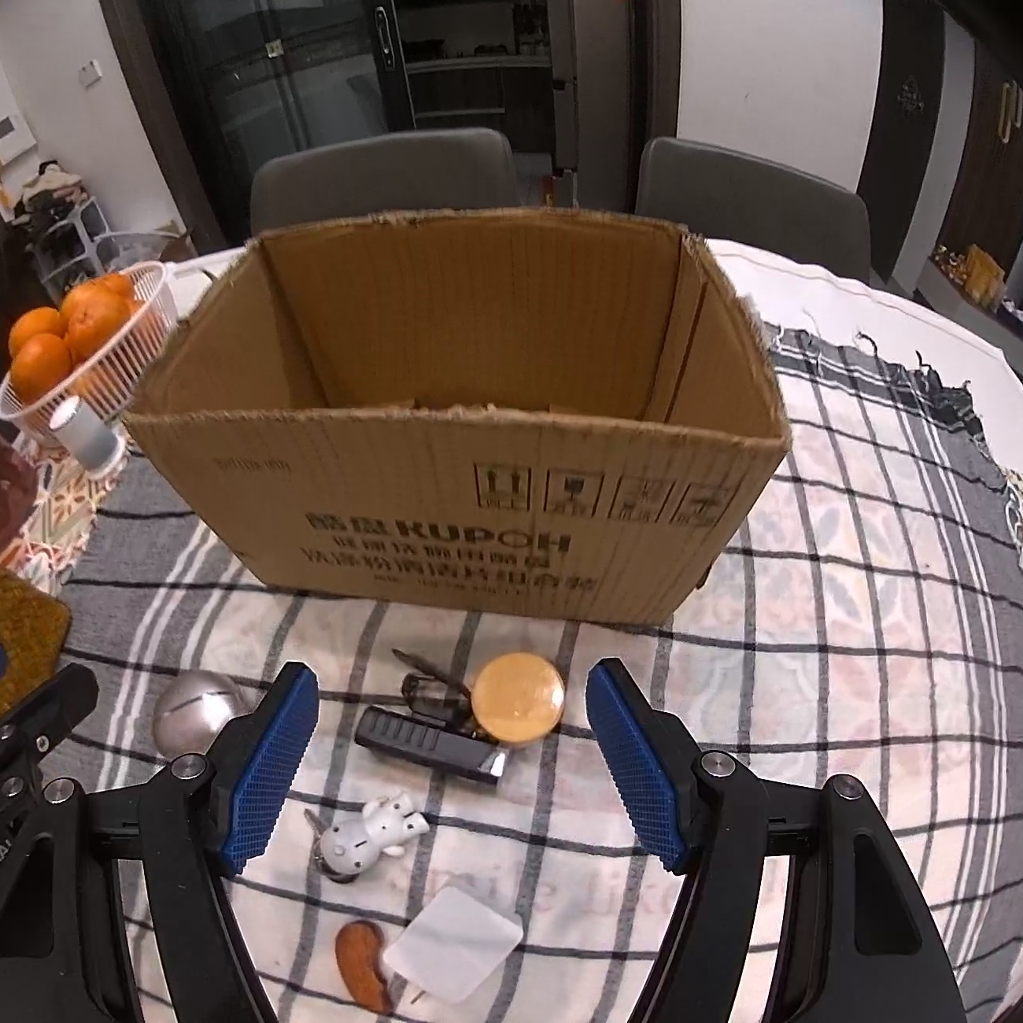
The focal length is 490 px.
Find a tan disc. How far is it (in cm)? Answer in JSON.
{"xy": [519, 690], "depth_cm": 19.7}
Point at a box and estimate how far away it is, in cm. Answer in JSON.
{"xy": [637, 431], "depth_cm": 11.5}
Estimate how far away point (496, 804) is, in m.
0.21
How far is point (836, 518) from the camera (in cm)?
25.3
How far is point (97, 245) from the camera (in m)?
1.11
